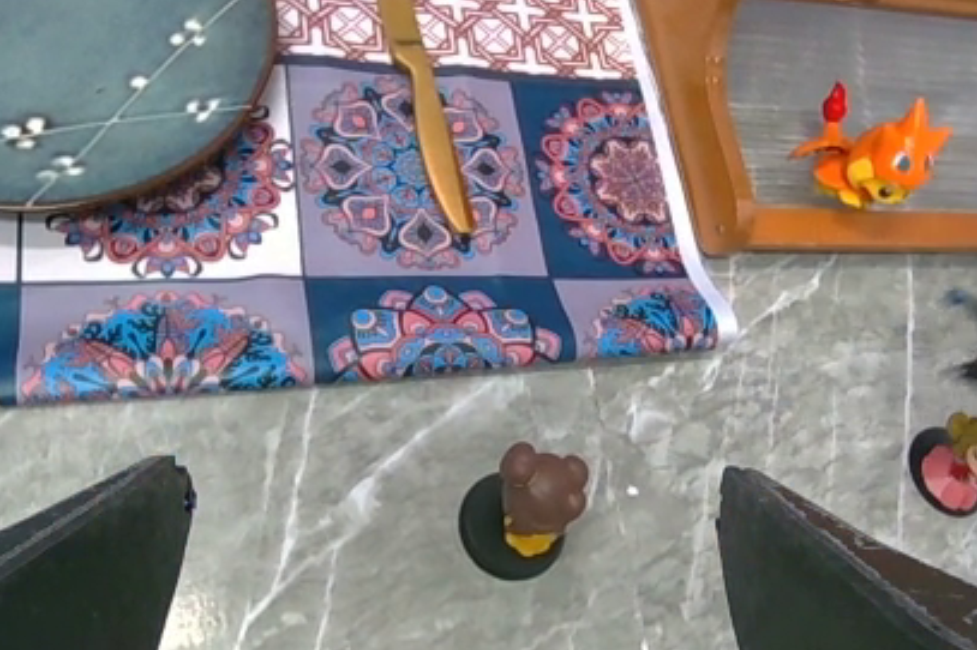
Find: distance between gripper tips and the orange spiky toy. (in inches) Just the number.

14.5

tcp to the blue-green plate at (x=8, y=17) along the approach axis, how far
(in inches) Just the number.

11.9

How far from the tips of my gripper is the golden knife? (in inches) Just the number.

14.9

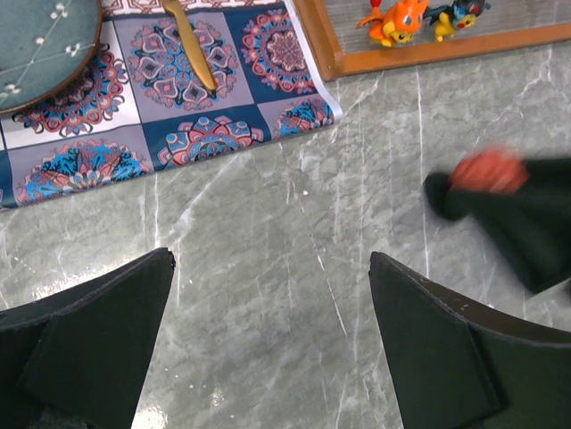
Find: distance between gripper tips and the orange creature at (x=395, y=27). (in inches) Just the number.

12.4

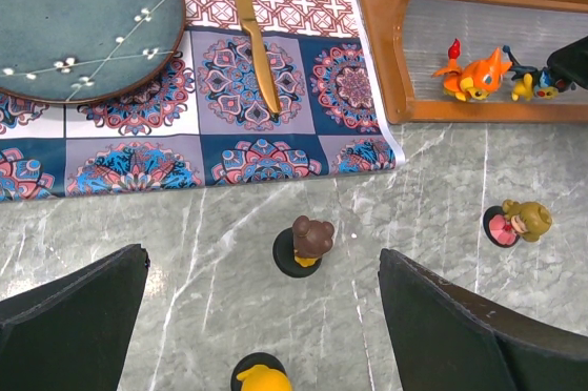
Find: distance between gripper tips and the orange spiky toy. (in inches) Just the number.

13.9

